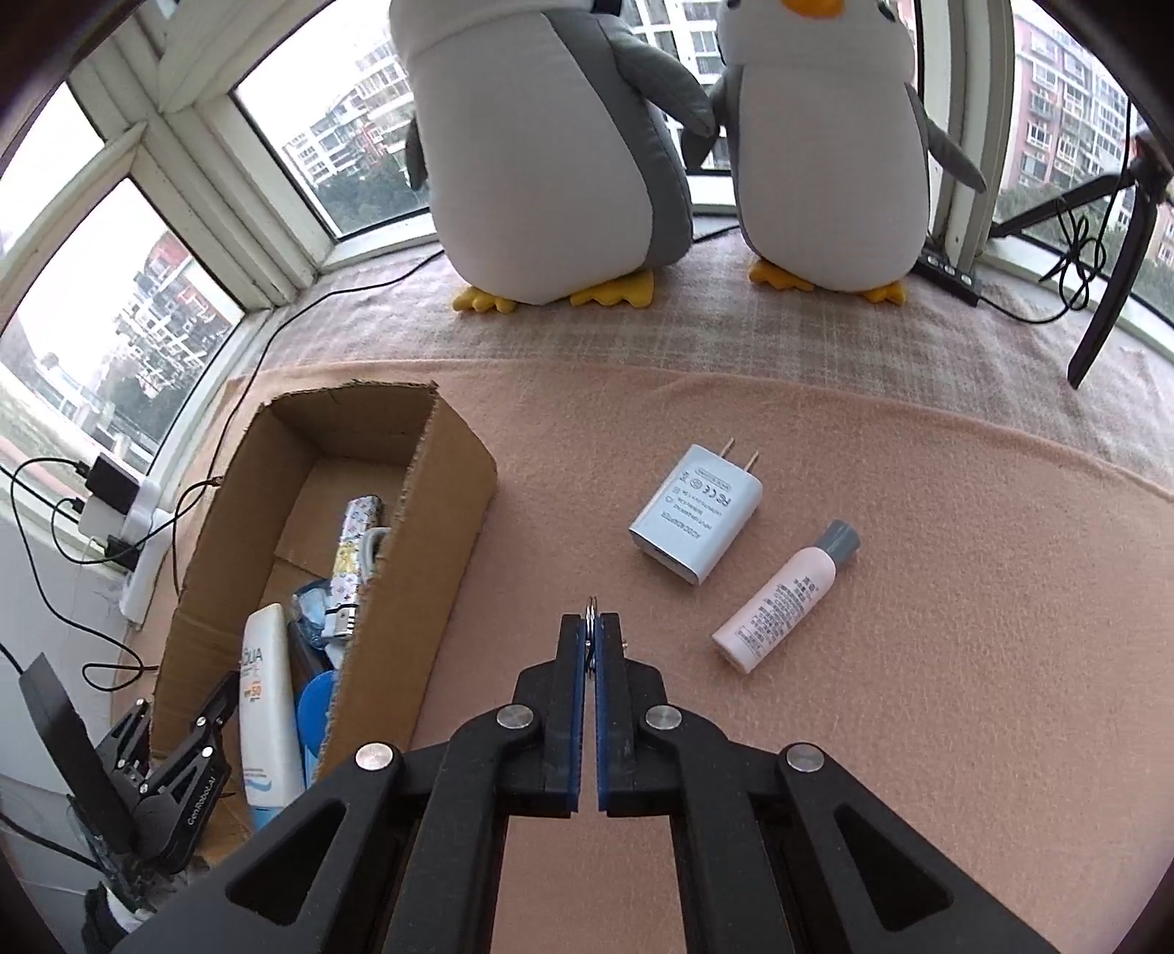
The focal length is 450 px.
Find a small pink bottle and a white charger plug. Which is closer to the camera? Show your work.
Small pink bottle: pixel (797, 588), depth ≈ 15.2 cm
White charger plug: pixel (703, 505), depth ≈ 17.2 cm
Comparison: 15.2 < 17.2
Closer: small pink bottle
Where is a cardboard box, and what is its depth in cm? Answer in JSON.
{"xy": [312, 452], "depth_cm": 27.2}
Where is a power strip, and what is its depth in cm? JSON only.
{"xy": [931, 266], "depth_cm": 21.3}
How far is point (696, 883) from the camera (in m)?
0.043
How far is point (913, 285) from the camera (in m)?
0.222
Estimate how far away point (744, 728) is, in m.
0.152
